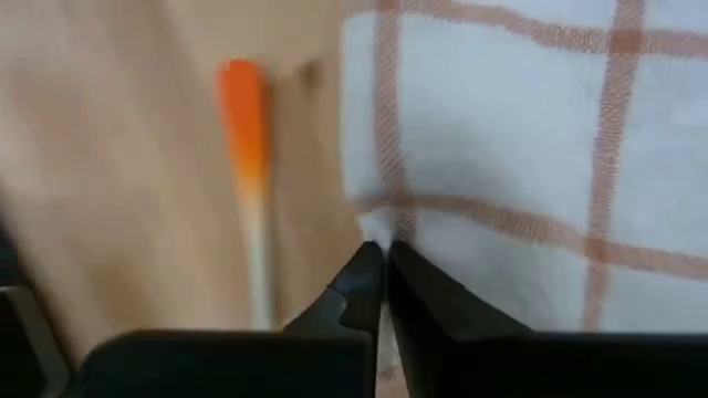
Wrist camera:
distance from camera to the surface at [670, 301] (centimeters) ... 10.3
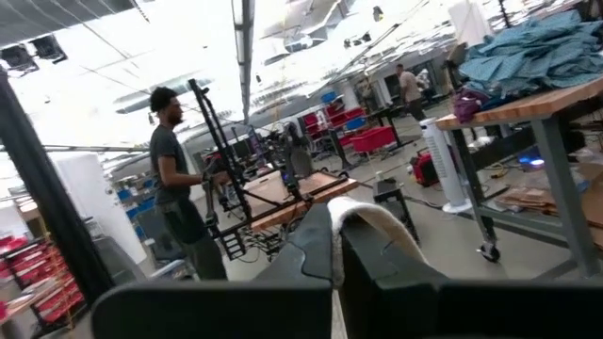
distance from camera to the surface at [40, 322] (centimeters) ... 322.9
